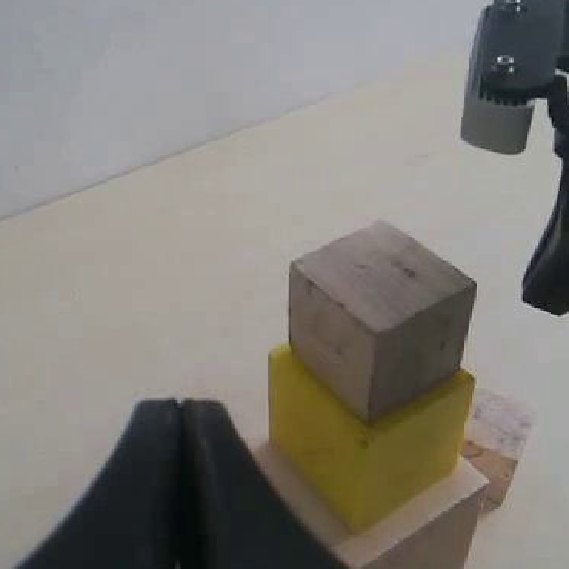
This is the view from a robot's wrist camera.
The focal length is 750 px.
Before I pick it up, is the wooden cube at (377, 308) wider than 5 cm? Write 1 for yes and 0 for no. 1
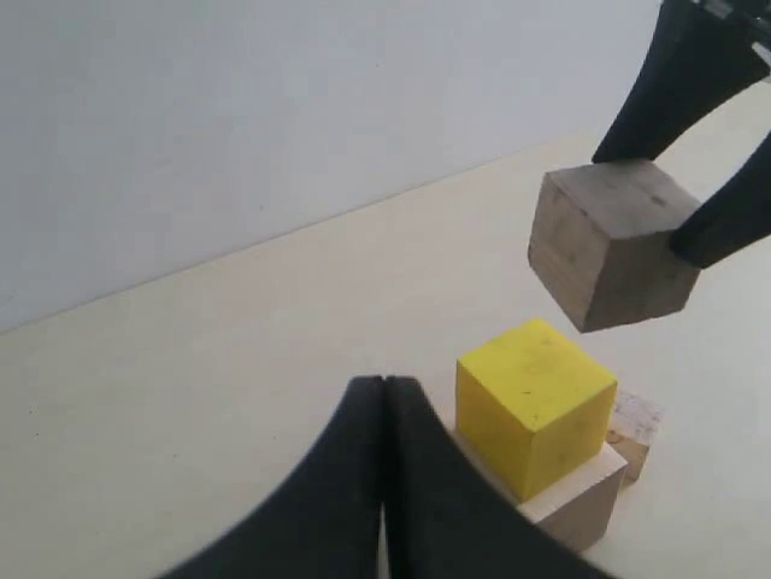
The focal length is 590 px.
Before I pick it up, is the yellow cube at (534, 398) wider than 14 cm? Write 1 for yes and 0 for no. 0
